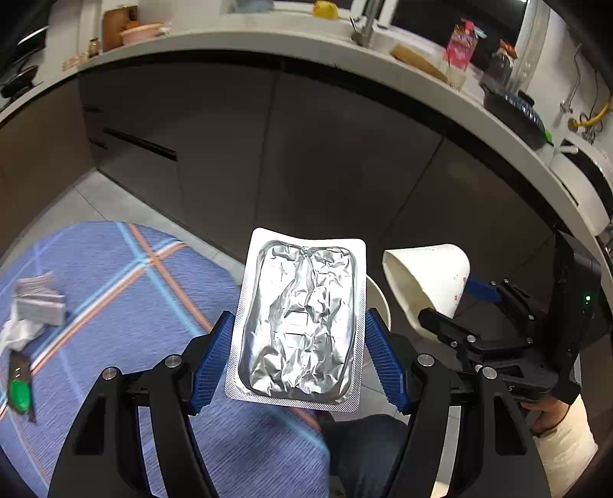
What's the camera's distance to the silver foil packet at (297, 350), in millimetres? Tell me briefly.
The camera sees the silver foil packet at (297, 350) at a depth of 109 millimetres.

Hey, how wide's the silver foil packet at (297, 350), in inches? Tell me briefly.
The true width of the silver foil packet at (297, 350) is 2.6 inches.

